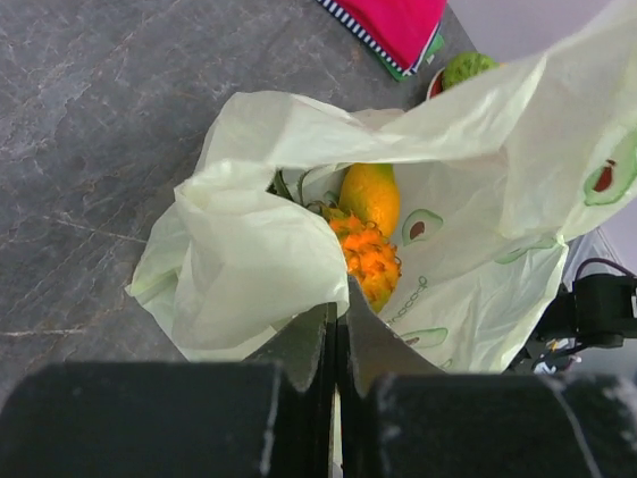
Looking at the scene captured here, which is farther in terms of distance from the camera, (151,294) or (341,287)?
(151,294)

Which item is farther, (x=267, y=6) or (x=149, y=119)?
(x=267, y=6)

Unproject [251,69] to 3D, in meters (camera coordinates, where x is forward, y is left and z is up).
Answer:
(0.473, 0.071, 0.180)

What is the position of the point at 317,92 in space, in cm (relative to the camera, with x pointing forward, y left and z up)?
(51.5, 0.1, 17.1)

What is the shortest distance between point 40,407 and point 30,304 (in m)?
0.351

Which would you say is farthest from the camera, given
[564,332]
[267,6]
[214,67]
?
[564,332]

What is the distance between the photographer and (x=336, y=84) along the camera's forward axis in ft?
1.755

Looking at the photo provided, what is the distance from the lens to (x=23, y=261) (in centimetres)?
33.2

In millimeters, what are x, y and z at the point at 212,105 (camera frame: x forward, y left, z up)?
(440, 103, 132)

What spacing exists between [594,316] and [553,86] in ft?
1.320

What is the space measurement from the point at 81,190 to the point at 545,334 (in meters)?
0.586

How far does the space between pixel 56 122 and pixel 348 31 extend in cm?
36.4

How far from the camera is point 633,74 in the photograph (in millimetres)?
209

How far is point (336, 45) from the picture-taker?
549 mm

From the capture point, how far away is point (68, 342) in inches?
13.21

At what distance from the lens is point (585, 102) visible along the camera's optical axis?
0.751 ft

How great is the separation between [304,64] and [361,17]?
10.3 centimetres

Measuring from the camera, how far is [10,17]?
0.361 m

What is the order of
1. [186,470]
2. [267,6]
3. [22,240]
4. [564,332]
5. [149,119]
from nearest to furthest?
[186,470] < [22,240] < [149,119] < [267,6] < [564,332]

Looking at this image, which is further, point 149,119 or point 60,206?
point 149,119

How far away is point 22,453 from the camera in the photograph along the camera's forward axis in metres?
0.031

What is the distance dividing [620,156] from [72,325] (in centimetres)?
38.3

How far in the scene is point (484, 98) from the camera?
0.215 metres
